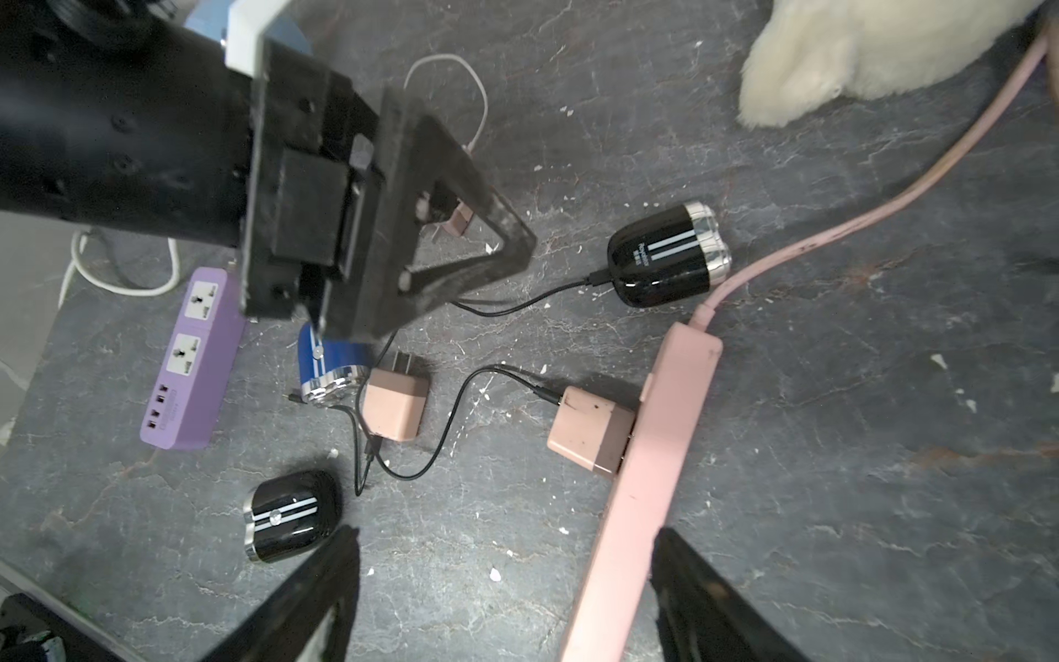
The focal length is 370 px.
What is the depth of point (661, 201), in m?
0.28
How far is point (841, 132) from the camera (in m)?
0.25
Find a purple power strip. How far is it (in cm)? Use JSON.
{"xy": [182, 412], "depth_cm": 32.7}
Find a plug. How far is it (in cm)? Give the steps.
Location: (395, 394)
Endpoints: (384, 436), (406, 354)
Span in pixels = √((406 - 384)² + (436 - 354)²) = 85 px
Actual span ≈ 6.6 cm
Depth = focal length × actual span / span in pixels = 370 × 6.6 / 85 = 28.7 cm
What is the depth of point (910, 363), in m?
0.21
